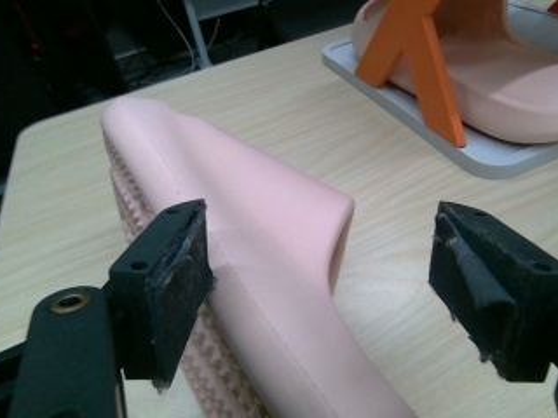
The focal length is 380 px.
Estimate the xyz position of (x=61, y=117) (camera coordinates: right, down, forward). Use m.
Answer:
(-0.242, -0.102, 0.428)

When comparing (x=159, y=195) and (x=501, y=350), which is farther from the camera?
(x=159, y=195)

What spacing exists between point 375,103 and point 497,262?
0.293 meters

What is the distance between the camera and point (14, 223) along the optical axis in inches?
11.94

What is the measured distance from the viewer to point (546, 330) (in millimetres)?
66

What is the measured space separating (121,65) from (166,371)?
2.404 meters

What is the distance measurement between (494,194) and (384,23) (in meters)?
0.150

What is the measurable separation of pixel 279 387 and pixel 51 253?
248mm

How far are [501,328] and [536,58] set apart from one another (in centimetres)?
28.8

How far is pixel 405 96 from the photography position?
0.321 metres

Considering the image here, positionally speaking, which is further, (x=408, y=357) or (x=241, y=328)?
(x=408, y=357)

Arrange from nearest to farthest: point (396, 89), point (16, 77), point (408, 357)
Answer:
point (408, 357) → point (396, 89) → point (16, 77)

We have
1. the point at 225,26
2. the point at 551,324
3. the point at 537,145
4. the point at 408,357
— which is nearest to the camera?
the point at 551,324

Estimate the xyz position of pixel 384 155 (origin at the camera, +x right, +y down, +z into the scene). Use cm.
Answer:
(8.1, -4.1, 28.8)

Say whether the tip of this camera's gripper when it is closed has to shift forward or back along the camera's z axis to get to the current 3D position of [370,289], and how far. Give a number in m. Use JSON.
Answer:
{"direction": "forward", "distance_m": 0.094}

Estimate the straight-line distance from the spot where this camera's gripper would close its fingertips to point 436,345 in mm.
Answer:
109

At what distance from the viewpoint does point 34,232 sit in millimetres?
291

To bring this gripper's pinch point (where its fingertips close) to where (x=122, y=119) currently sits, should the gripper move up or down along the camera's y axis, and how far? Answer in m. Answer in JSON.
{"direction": "up", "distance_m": 0.051}

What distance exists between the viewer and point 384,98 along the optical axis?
0.328m

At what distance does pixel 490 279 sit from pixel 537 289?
10 mm

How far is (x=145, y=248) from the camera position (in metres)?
0.075

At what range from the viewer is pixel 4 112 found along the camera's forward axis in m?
1.349

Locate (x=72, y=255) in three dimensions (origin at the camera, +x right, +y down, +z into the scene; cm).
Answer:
(-14.4, 3.2, 26.7)

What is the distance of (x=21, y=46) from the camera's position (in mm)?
1336

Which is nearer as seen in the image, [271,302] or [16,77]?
[271,302]

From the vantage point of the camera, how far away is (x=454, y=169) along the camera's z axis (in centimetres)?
26.4

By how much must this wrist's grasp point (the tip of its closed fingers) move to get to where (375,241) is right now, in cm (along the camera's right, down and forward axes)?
(4.7, 1.2, 11.8)
